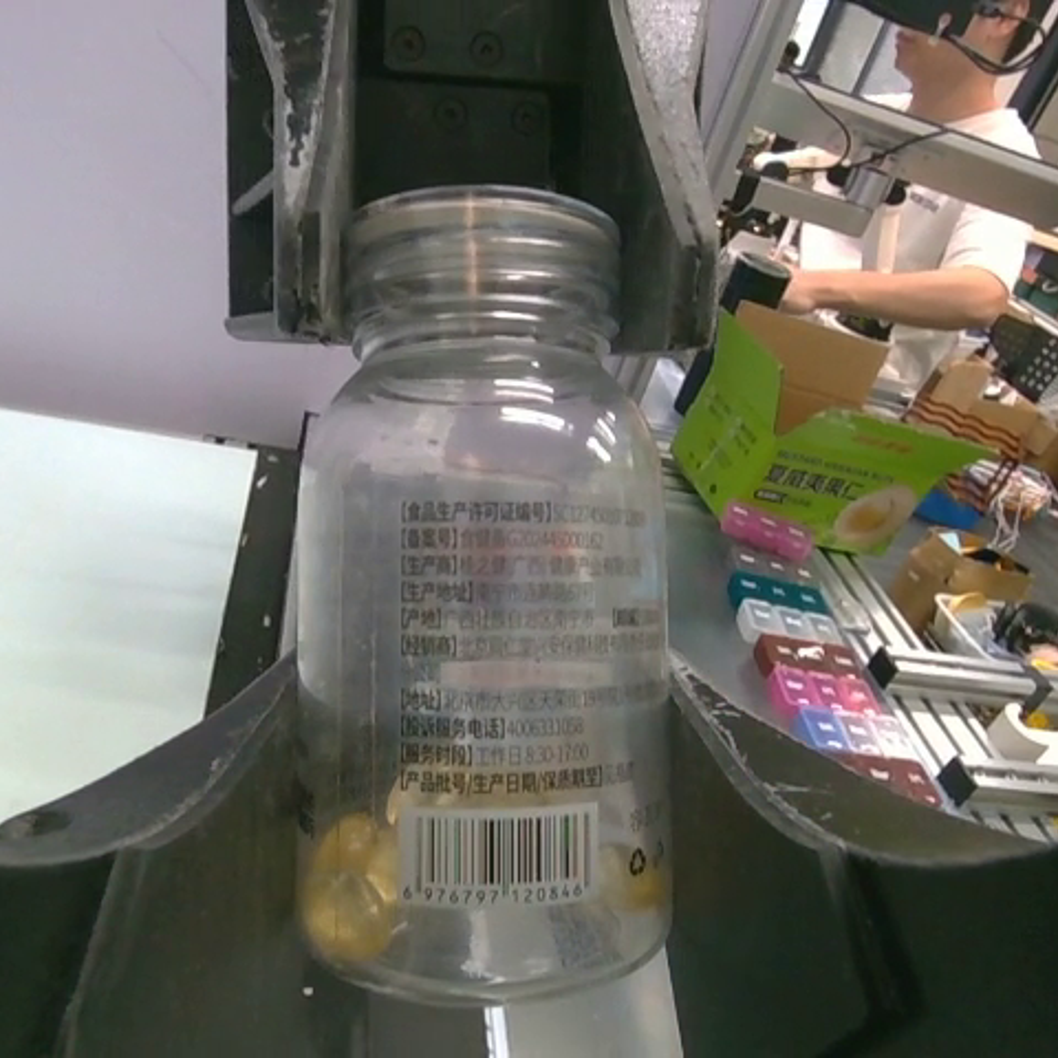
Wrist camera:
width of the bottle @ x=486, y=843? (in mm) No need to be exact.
Maybe 49 millimetres.

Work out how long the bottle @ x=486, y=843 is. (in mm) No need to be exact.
It measures roughly 96 millimetres.

